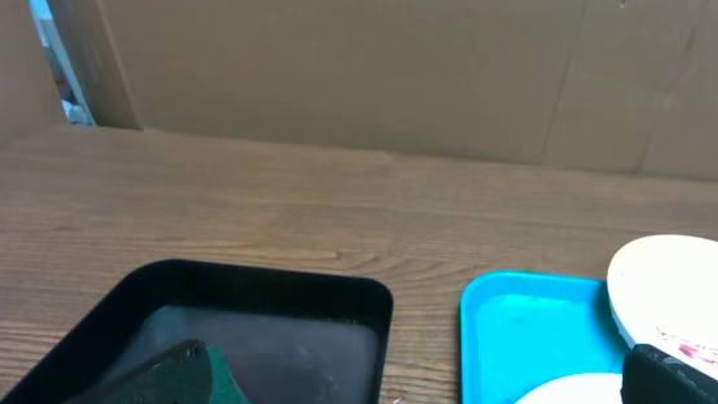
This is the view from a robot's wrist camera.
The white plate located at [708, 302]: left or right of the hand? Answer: right
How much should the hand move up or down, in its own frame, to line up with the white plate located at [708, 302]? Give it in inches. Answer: 6.2 in down
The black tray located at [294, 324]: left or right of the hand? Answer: left
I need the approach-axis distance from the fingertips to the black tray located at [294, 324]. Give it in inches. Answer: 7.0 in
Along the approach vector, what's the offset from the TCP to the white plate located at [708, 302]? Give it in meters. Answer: 0.223 m
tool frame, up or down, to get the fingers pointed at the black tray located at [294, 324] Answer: down
